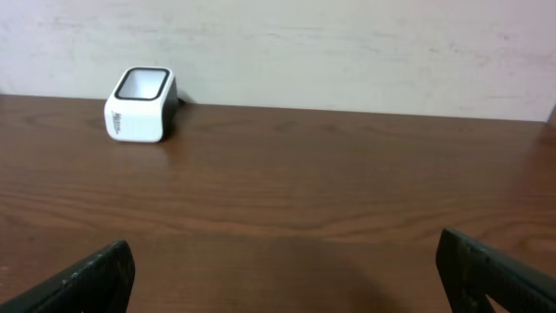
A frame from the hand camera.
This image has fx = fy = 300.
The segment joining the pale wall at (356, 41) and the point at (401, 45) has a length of 82 mm.
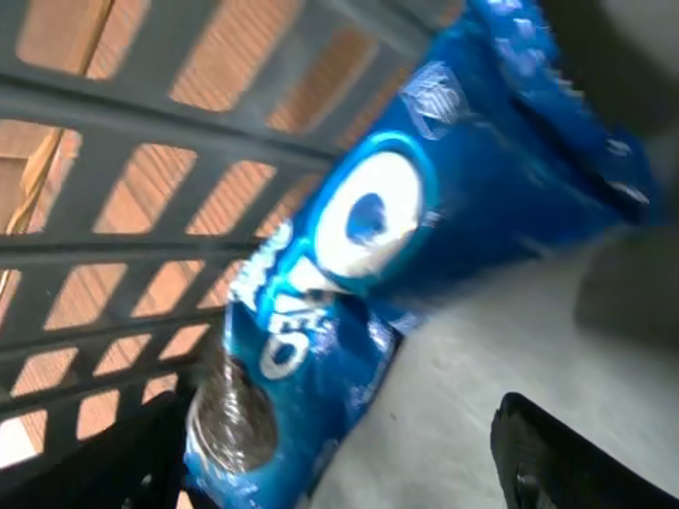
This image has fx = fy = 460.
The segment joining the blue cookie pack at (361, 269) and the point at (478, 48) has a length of 50 mm.
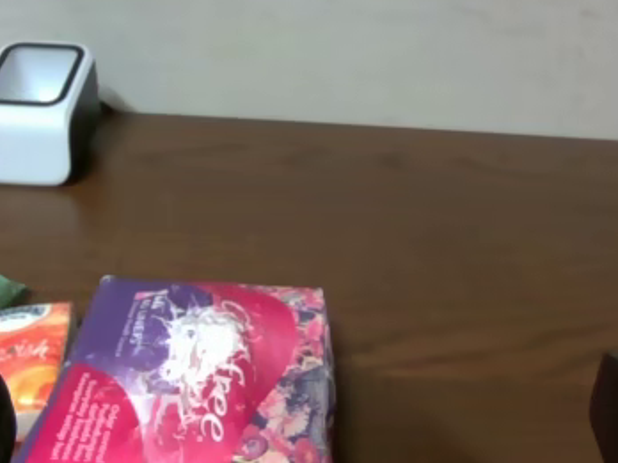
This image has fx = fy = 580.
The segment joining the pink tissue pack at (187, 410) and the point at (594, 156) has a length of 496 mm.
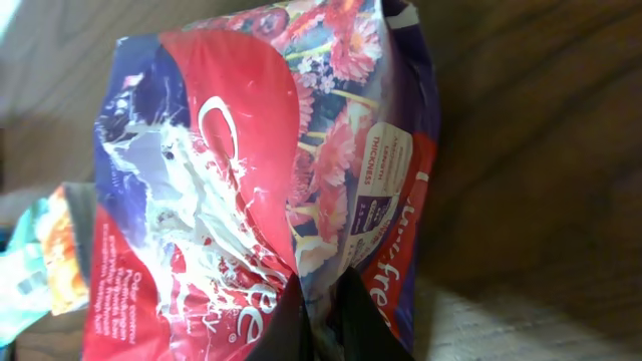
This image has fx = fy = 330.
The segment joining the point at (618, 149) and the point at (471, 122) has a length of 37 mm.
